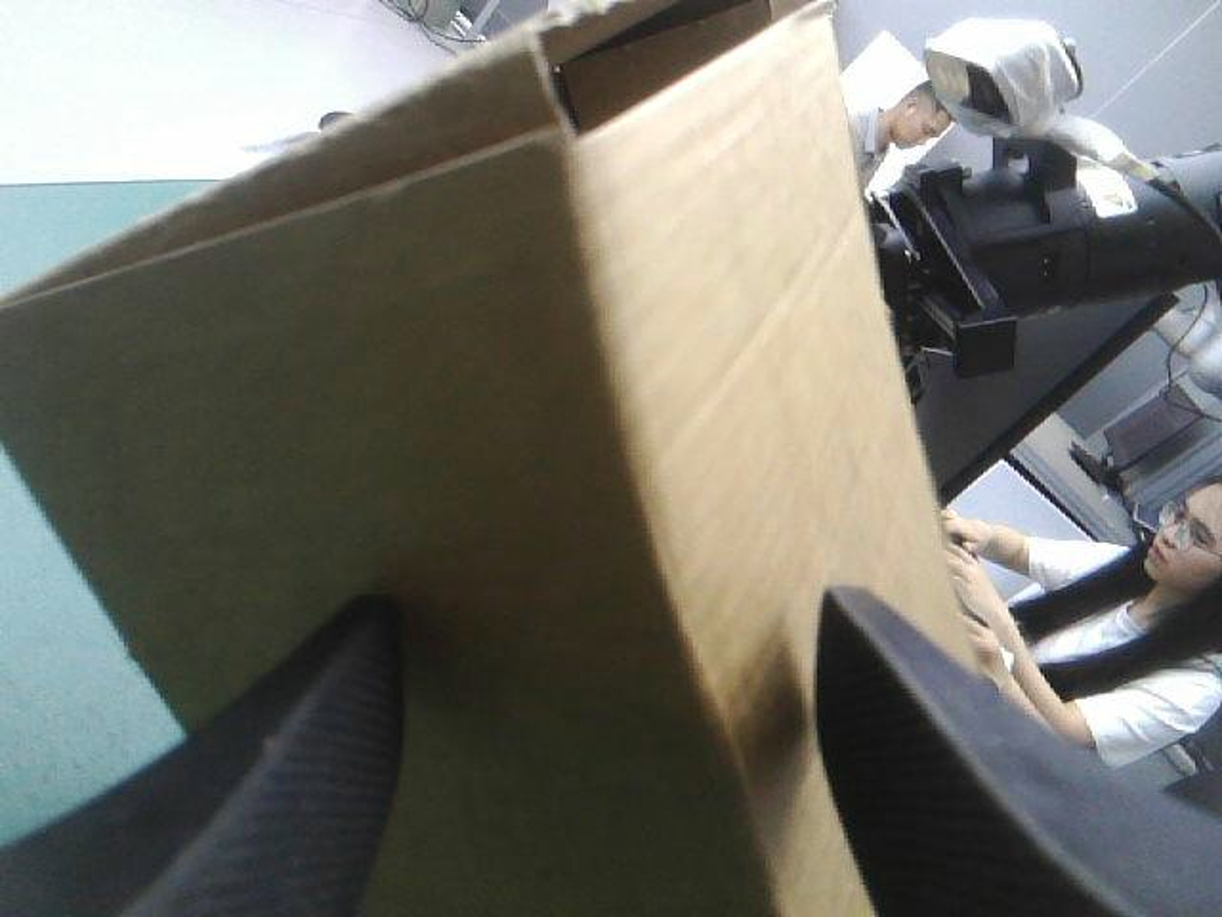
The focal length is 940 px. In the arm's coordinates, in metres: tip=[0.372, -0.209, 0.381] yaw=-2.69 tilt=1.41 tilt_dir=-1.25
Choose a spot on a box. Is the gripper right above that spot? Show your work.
Box: at (573, 381)
Where the gripper would land: (615, 659)
Gap right in the image ≈ -0.029 m
Gap up in the image ≈ -0.003 m
Image right, in the arm's axes = (cos(yaw), sin(yaw)) = (cos(-2.69), sin(-2.69)) = (-0.900, -0.436)
Image up, in the arm's axes = (-sin(yaw), cos(yaw)) = (0.436, -0.900)
Move = gap right × image right + gap up × image up = -0.029 × (-0.900, -0.436) + (-0.003) × (0.436, -0.900) = (0.025, 0.015) m
Target = tip + move = (0.372, -0.209) + (0.025, 0.015) = (0.397, -0.194) m
Distance to move = √(0.025² + 0.015²) = 0.029 m
Lined up (within 0.02 m)? 0.029 ≥ 0.02, so no
